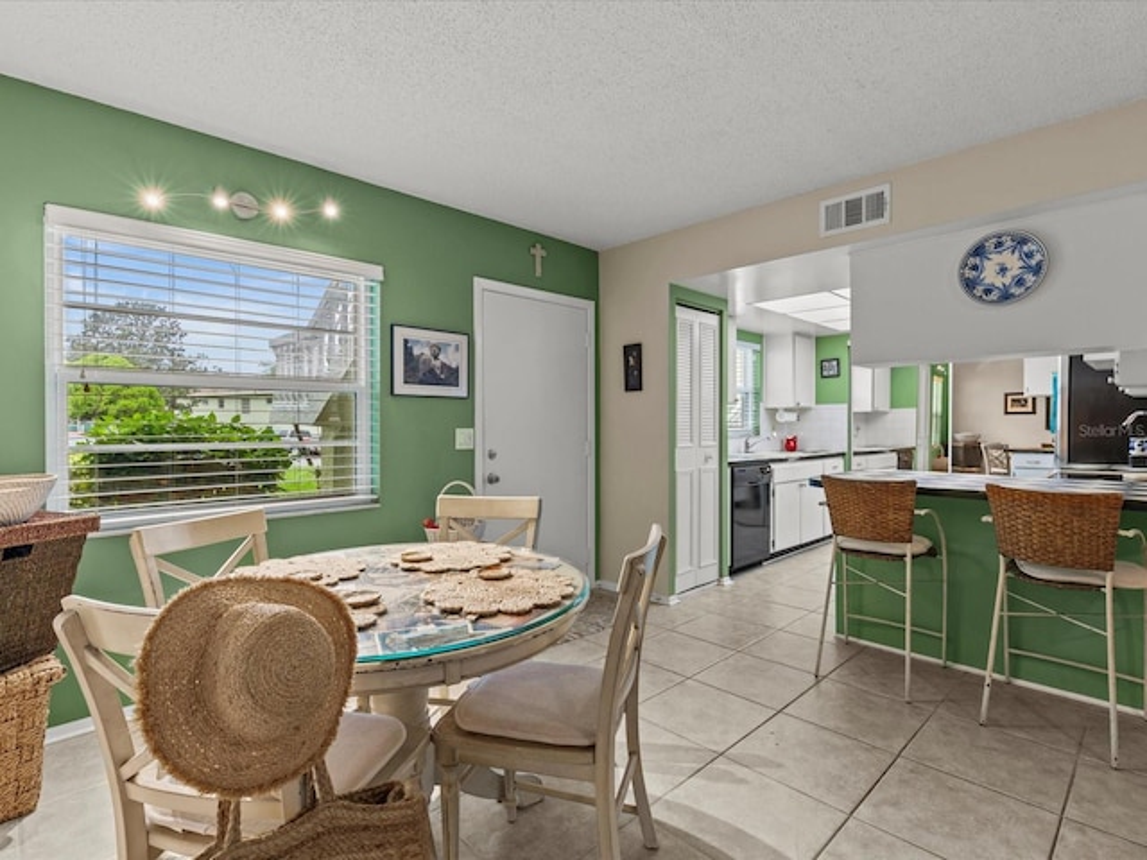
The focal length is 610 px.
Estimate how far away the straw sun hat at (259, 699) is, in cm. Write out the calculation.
Endpoints: (242, 575), (242, 798)
Actual span ≈ 28.6 cm
Apparent span = 798 - 575 = 223 px
Distance = focal length · actual span / apparent span = 610 · 28.6 / 223 = 78.2 cm
